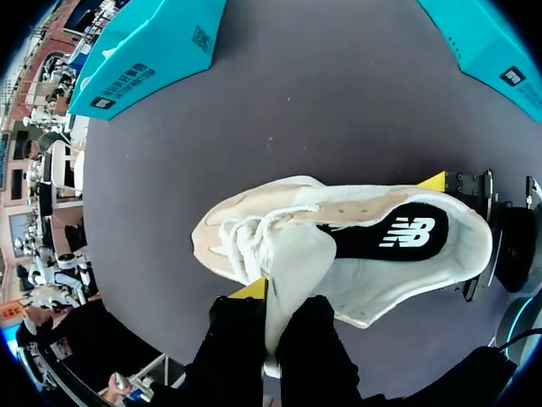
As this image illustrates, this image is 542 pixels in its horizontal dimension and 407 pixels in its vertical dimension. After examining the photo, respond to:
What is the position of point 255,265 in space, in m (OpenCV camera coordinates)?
(-0.012, 0.047, 0.140)

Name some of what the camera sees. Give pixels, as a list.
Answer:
- pale fabric tongue (296, 256)

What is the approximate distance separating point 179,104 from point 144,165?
0.126 meters

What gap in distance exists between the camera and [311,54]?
0.193 metres

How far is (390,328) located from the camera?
0.616 ft

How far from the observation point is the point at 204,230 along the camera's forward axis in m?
0.180

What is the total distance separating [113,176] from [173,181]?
8.78 inches

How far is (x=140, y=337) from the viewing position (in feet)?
1.247

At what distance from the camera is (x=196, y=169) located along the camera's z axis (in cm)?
25.1

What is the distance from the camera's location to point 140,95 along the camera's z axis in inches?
10.58

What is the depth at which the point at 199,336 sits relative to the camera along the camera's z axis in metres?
0.286

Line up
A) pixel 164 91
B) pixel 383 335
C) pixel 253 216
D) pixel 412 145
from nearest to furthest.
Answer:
pixel 253 216 < pixel 412 145 < pixel 383 335 < pixel 164 91

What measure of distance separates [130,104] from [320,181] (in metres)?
0.421

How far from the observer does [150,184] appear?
28.4 cm

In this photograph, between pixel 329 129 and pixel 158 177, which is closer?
pixel 329 129

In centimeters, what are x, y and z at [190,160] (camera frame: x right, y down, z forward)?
(-11.7, -6.2, 25.4)

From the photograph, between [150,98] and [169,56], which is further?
[150,98]

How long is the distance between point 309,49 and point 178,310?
48.2 cm
